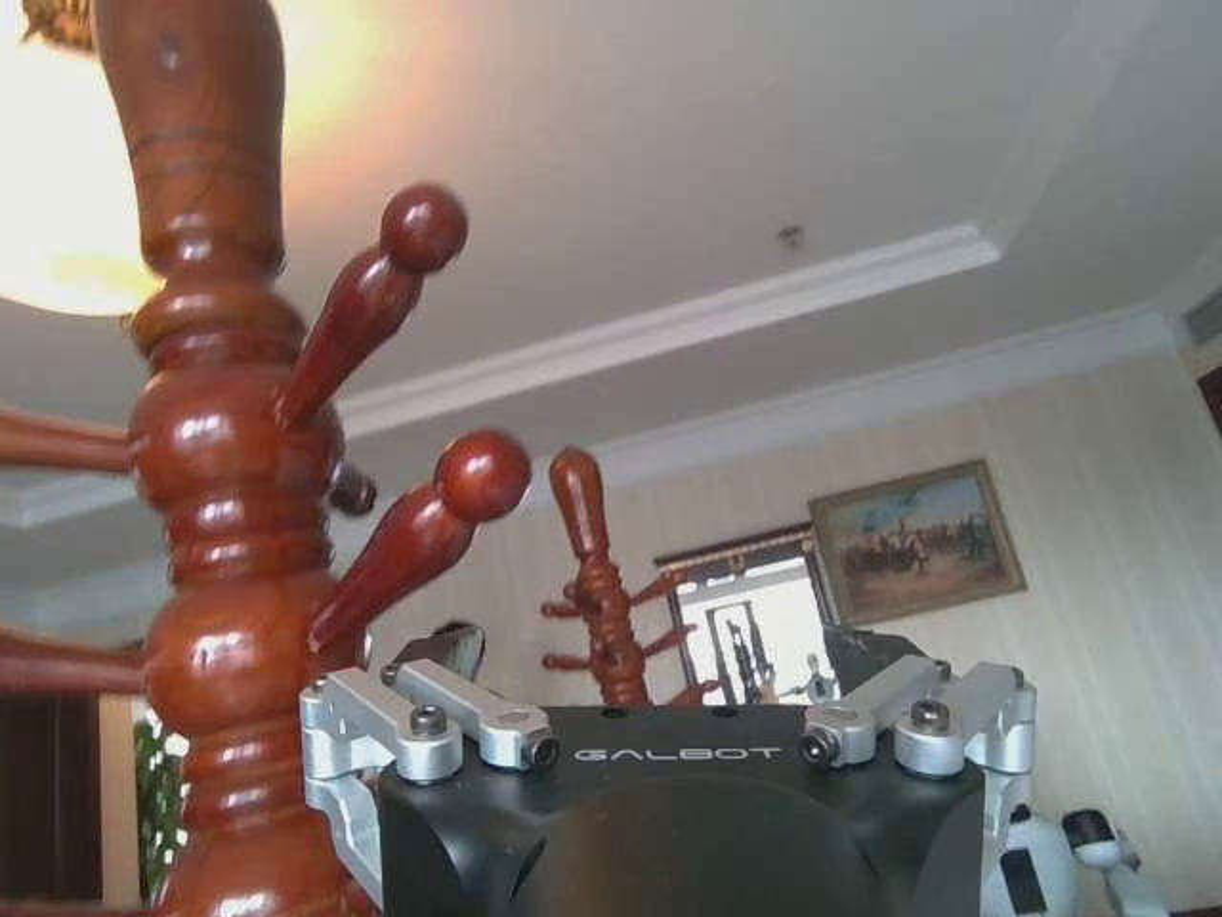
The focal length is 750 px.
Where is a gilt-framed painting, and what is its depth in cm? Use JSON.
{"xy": [919, 543], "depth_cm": 338.5}
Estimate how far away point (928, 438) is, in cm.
348.4
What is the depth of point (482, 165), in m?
1.83
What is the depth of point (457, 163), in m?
1.80
